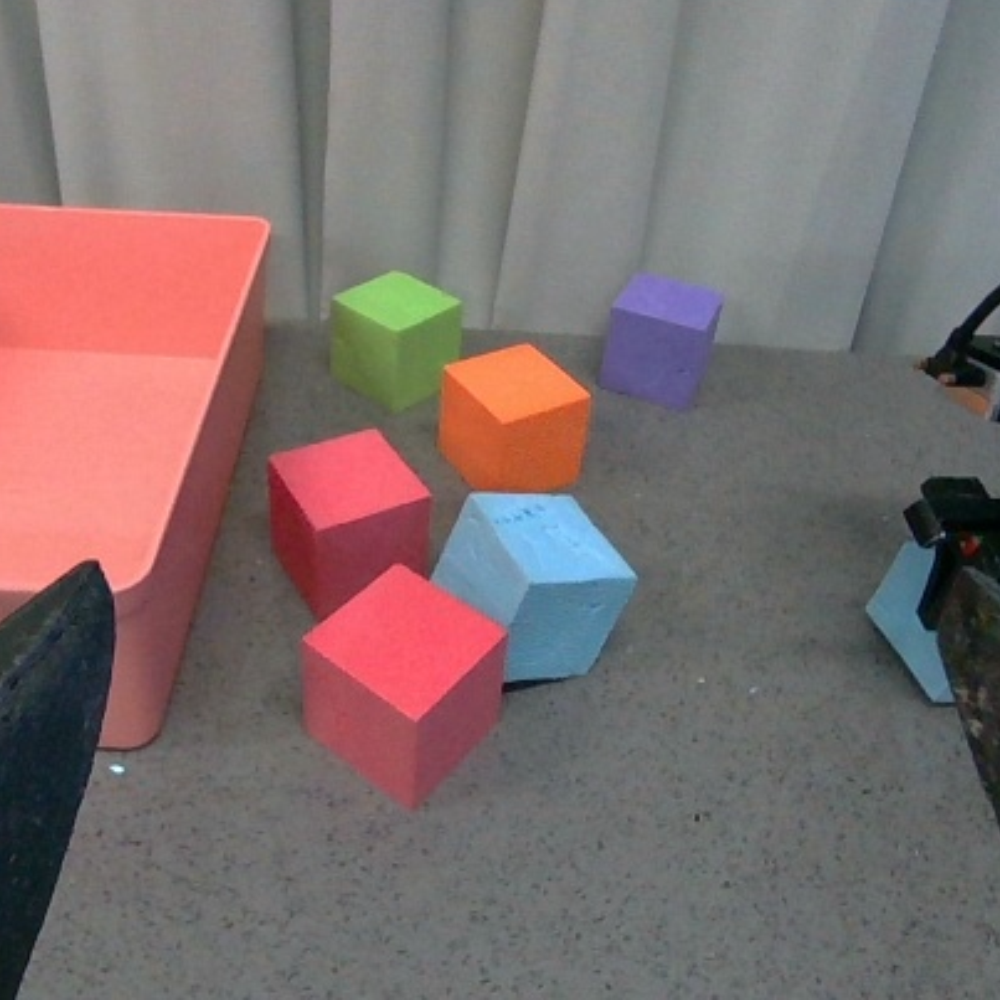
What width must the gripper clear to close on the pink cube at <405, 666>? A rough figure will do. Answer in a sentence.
The width across the pink cube at <405, 666> works out to 0.08 metres.
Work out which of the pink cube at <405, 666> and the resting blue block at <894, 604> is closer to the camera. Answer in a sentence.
Between the resting blue block at <894, 604> and the pink cube at <405, 666>, the nearer to the camera turns out to be the pink cube.
